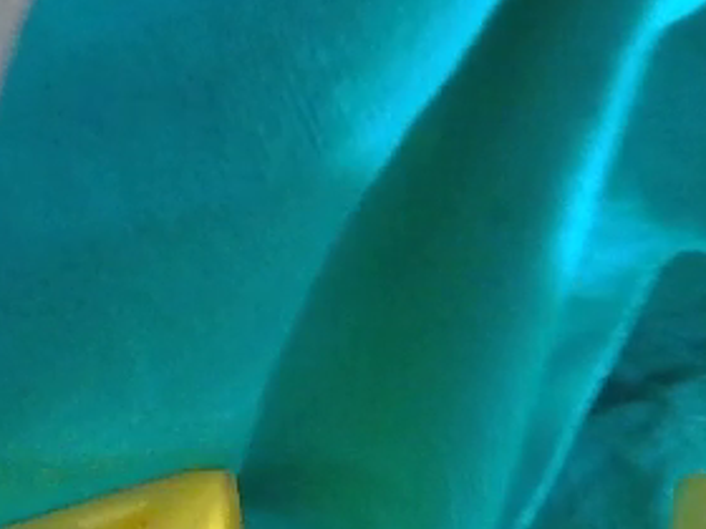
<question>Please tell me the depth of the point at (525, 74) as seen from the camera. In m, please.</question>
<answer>0.066</answer>
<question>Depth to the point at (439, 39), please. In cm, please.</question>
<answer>6.3</answer>
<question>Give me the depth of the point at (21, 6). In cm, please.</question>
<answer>44.8</answer>
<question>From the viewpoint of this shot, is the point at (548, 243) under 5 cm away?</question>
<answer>No.</answer>
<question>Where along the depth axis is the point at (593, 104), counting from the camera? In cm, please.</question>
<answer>6.5</answer>
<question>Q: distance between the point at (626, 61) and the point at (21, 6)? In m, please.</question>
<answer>0.433</answer>
